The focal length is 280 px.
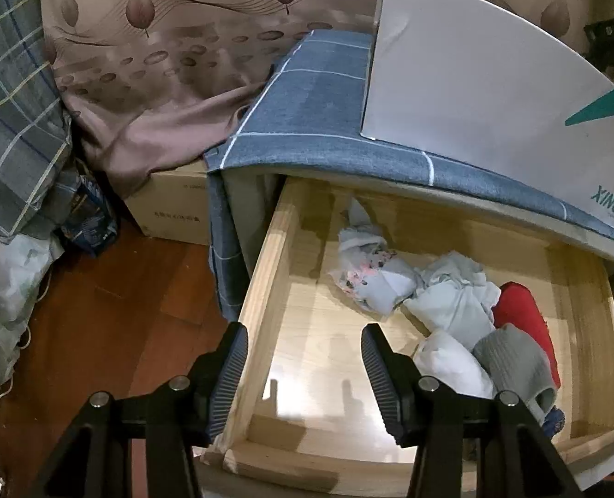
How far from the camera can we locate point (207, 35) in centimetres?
36.9

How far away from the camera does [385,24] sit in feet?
0.367

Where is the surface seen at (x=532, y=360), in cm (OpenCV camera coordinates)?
(17.3, 8.5, 15.4)

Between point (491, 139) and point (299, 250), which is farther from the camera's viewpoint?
point (299, 250)

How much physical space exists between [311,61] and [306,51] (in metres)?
0.042

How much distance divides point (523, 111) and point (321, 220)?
0.752 ft

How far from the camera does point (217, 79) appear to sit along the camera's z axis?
1.526 ft

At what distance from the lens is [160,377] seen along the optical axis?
482 mm

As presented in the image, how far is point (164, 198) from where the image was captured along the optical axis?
1.733 feet

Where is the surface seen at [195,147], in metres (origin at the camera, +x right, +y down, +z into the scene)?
(-0.209, -0.192, 0.480)

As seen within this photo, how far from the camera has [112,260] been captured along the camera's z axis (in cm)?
63.3

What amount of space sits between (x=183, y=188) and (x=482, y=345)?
20.53 inches

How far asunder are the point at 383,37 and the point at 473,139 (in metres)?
0.088

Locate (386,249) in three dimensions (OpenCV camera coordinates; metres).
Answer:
(0.073, 0.001, 0.253)

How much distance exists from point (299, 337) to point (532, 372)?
0.200 meters

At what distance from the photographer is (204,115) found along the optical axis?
19.48 inches

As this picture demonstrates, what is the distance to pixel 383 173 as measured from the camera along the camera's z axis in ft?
0.513

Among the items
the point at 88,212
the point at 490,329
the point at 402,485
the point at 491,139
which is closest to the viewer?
the point at 402,485

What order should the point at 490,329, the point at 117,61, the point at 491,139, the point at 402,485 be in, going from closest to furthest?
the point at 402,485, the point at 491,139, the point at 490,329, the point at 117,61

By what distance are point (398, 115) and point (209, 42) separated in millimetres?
432

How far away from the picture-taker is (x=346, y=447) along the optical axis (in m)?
0.189

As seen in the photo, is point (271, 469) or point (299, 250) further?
point (299, 250)

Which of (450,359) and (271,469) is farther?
(450,359)
